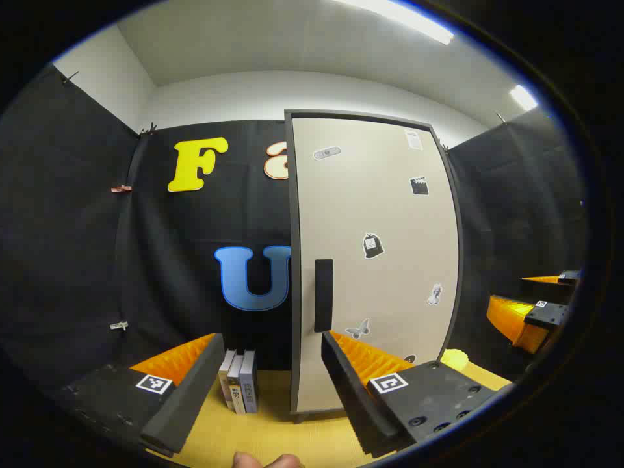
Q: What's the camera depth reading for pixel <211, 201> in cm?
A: 79.1 centimetres
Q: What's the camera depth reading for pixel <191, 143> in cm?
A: 79.0 centimetres
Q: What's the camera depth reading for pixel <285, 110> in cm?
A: 41.9 centimetres
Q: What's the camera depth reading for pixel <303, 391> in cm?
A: 32.3 centimetres
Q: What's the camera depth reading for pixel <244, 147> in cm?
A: 85.5 centimetres
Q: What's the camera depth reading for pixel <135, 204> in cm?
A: 68.8 centimetres
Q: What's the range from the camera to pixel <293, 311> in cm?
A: 36.0 centimetres
